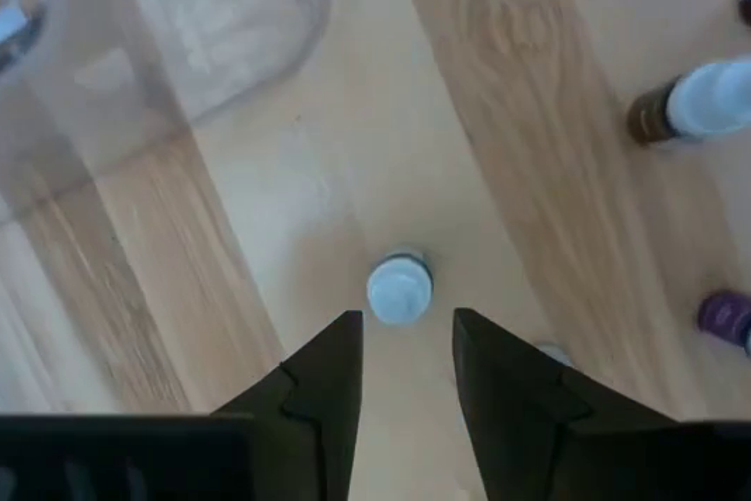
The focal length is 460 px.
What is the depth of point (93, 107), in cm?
16.6
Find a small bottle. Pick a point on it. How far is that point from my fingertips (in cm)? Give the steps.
Where the fingertips would meet: at (412, 332), depth ≈ 11.0 cm
Small bottle: at (723, 96), depth ≈ 10.5 cm
Ahead = object depth − fingertip depth = 10.5 − 11.0 = -0.5 cm
Right of the fingertips ≈ 7.3 cm
Down from the fingertips ≈ -5.6 cm
Distance = √(ahead² + right² + down²) = √((-0.5)² + 7.3² + (-5.6)²) = 9.2 cm
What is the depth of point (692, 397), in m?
0.15
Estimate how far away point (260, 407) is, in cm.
6.2
